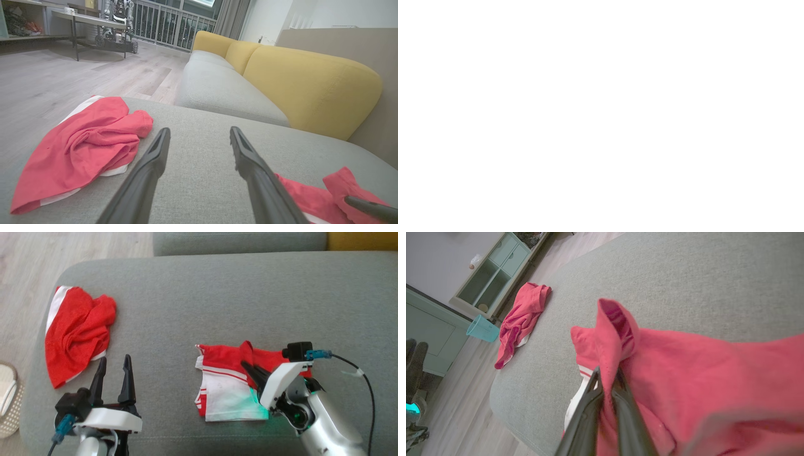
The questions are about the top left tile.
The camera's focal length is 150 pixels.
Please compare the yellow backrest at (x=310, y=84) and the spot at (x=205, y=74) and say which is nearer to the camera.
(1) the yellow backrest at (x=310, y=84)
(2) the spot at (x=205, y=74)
(1)

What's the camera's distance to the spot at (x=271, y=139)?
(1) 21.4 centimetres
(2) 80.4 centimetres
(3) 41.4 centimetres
(3)

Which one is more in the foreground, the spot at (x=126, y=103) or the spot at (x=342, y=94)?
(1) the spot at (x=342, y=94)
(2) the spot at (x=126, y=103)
(2)

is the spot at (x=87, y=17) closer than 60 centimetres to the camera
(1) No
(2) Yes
(1)

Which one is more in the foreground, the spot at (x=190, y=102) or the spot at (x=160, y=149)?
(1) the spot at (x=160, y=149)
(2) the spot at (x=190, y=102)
(1)

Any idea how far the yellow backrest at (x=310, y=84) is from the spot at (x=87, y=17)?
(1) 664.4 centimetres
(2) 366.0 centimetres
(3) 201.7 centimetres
(3)

